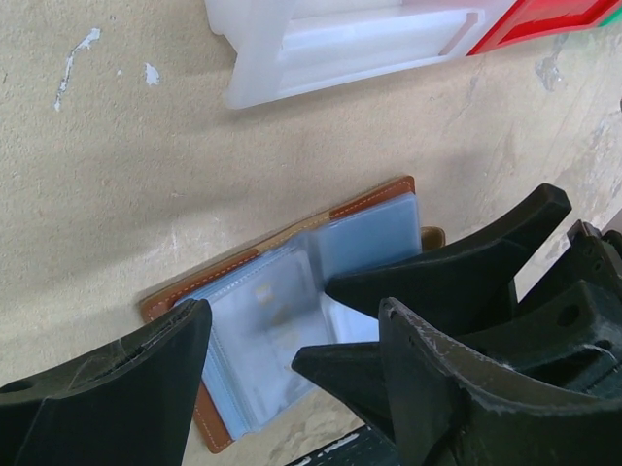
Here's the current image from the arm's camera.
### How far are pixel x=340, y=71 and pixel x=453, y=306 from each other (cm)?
13

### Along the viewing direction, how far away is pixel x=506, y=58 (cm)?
26

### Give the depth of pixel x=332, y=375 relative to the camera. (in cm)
18

